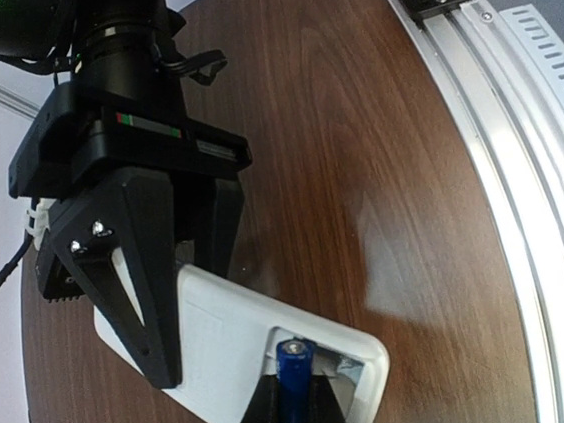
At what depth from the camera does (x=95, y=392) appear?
32.6 centimetres

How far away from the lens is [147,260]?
0.329 ft

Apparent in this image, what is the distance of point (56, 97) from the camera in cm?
8.4

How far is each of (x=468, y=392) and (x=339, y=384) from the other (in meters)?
0.153

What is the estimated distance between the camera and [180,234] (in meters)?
0.146

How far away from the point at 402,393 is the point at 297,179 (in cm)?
18.2

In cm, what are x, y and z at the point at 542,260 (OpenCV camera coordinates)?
(17.2, 3.2, 17.5)

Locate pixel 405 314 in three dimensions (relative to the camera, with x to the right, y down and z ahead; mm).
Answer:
(83, 69, 209)

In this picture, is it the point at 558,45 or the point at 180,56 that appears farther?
the point at 558,45

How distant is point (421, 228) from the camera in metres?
0.220

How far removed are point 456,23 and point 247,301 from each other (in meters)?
0.297

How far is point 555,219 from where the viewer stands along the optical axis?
0.577 ft

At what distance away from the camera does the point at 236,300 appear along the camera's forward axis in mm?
99

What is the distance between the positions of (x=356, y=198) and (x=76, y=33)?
0.692ft

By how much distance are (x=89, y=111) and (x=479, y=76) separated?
268mm

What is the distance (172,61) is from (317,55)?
8.09 inches

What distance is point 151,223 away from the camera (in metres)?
0.101

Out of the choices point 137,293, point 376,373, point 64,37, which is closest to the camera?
point 376,373

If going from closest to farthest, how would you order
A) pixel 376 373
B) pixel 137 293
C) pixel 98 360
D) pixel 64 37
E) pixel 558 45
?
pixel 376 373 → pixel 137 293 → pixel 64 37 → pixel 558 45 → pixel 98 360

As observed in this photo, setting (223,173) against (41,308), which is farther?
(41,308)

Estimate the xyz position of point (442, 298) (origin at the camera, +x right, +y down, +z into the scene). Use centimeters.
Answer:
(10.6, 5.7, 20.1)

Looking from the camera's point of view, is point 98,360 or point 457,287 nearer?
point 457,287

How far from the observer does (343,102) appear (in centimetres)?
27.5
